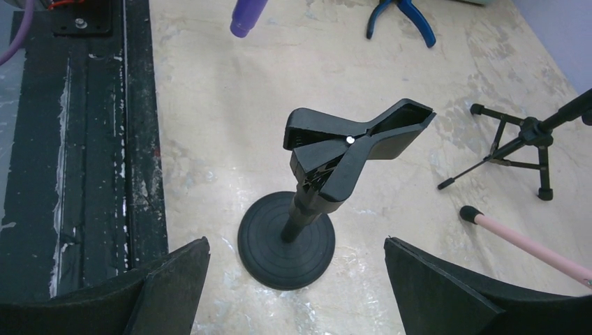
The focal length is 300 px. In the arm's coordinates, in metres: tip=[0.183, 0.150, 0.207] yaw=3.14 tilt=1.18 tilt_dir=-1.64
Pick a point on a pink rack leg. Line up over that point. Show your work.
Pink rack leg: pixel (564, 264)
Where the gripper would land: (267, 282)
Gap right in the image ≈ 0.257 m
Gap up in the image ≈ 0.006 m
Image right, in the arm's axes = (cos(yaw), sin(yaw)) = (cos(3.14), sin(3.14)) = (-1.000, 0.002)
Image up, in the arm's axes = (-sin(yaw), cos(yaw)) = (-0.002, -1.000)
Move = gap right × image right + gap up × image up = 0.257 × (-1.000, 0.002) + 0.006 × (-0.002, -1.000) = (-0.257, -0.005) m
New position = tip + move = (0.183, 0.150) + (-0.257, -0.005) = (-0.074, 0.145) m
Distance to move = √((-0.257)² + (-0.005)²) = 0.257 m
Lined up to begin with (within 0.02 m)? 0.257 ≥ 0.02, so no
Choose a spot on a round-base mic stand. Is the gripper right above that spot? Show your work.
Round-base mic stand: pixel (286, 233)
Where the gripper would land: (267, 282)
Gap right in the image ≈ 0.015 m
Gap up in the image ≈ 0.045 m
Image right, in the arm's axes = (cos(yaw), sin(yaw)) = (cos(3.14), sin(3.14)) = (-1.000, 0.002)
Image up, in the arm's axes = (-sin(yaw), cos(yaw)) = (-0.002, -1.000)
Move = gap right × image right + gap up × image up = 0.015 × (-1.000, 0.002) + 0.045 × (-0.002, -1.000) = (-0.015, -0.045) m
New position = tip + move = (0.183, 0.150) + (-0.015, -0.045) = (0.168, 0.105) m
Distance to move = √((-0.015)² + (-0.045)²) = 0.047 m
Lined up (within 0.02 m)? 0.047 ≥ 0.02, so no
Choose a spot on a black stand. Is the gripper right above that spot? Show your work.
Black stand: pixel (535, 136)
Where the gripper would land: (267, 282)
Gap right in the image ≈ 0.303 m
Gap up in the image ≈ 0.155 m
Image right, in the arm's axes = (cos(yaw), sin(yaw)) = (cos(3.14), sin(3.14)) = (-1.000, 0.002)
Image up, in the arm's axes = (-sin(yaw), cos(yaw)) = (-0.002, -1.000)
Move = gap right × image right + gap up × image up = 0.303 × (-1.000, 0.002) + 0.155 × (-0.002, -1.000) = (-0.303, -0.154) m
New position = tip + move = (0.183, 0.150) + (-0.303, -0.154) = (-0.120, -0.004) m
Distance to move = √((-0.303)² + (-0.154)²) = 0.340 m
Lined up (within 0.02 m)? 0.340 ≥ 0.02, so no
